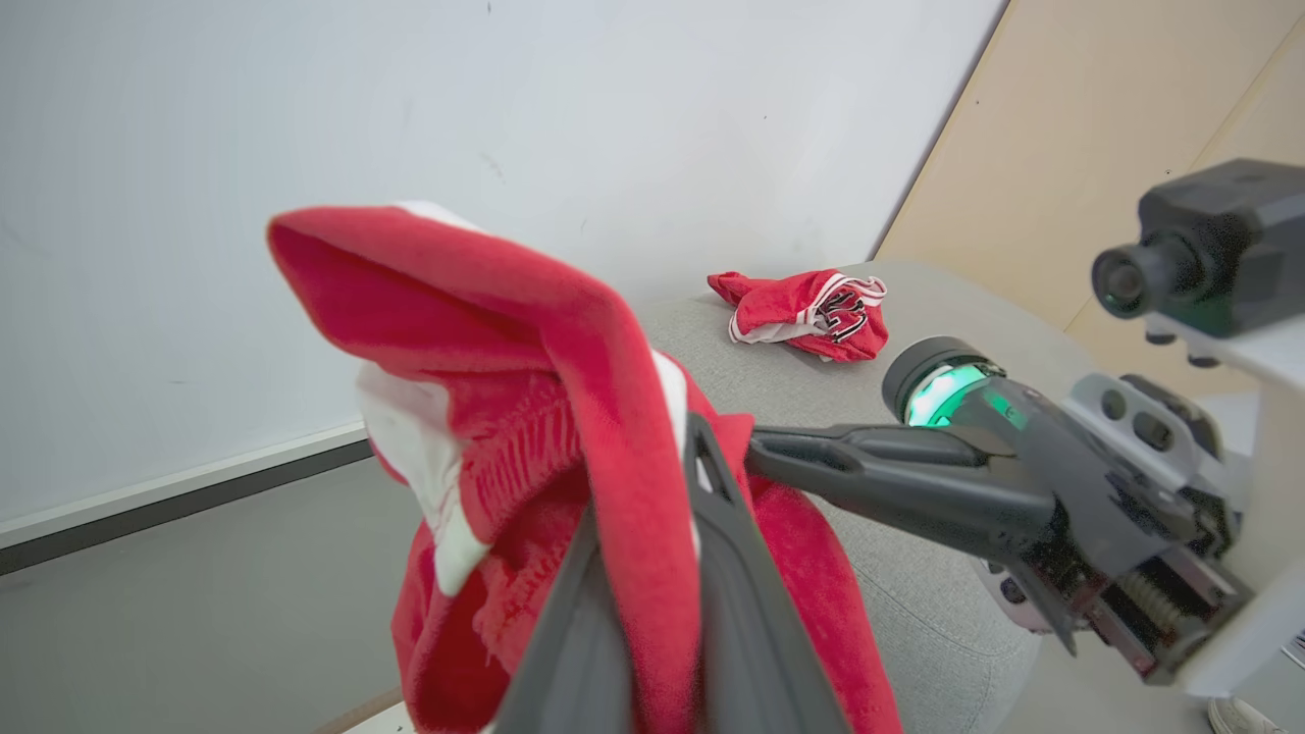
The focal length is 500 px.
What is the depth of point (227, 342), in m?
0.54
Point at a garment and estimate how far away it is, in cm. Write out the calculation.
Location: (813, 309)
Endpoints: (731, 317), (881, 314)
Span in the image = √((881 − 731)² + (317 − 314)²) = 150 px
Physical span ≈ 17.9 cm
Depth = focal length × physical span ÷ span in the image = 500 × 17.9 ÷ 150 = 59.7 cm
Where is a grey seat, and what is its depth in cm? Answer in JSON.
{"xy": [958, 653], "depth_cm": 38.3}
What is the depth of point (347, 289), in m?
0.11
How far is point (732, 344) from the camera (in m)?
0.59
